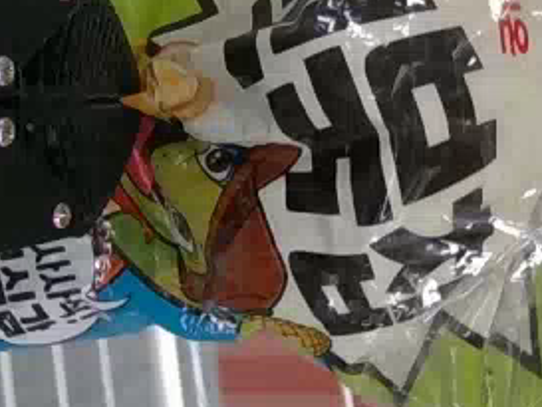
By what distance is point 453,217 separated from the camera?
0.169 m

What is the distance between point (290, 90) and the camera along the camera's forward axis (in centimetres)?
16.9

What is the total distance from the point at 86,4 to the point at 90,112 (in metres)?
0.022

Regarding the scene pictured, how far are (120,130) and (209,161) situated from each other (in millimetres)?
22

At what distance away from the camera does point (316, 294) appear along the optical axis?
7.19 inches

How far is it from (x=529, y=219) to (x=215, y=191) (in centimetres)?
7.2

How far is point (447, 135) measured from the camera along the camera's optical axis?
0.541ft

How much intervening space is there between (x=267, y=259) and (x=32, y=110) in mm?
62

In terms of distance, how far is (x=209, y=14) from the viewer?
0.632 feet

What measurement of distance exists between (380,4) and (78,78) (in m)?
0.063

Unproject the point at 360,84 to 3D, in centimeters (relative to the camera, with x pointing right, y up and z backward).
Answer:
(1.9, 2.5, -16.4)

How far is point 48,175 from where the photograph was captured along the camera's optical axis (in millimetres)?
156

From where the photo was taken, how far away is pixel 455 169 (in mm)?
167

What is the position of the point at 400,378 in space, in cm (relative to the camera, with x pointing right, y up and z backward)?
(3.1, -4.1, -18.8)

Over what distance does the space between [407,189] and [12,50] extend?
0.267 feet

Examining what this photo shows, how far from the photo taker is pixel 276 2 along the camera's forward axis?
17.7cm

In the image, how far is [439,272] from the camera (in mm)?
174

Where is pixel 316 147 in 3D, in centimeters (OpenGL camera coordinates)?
(1.0, 1.2, -17.1)
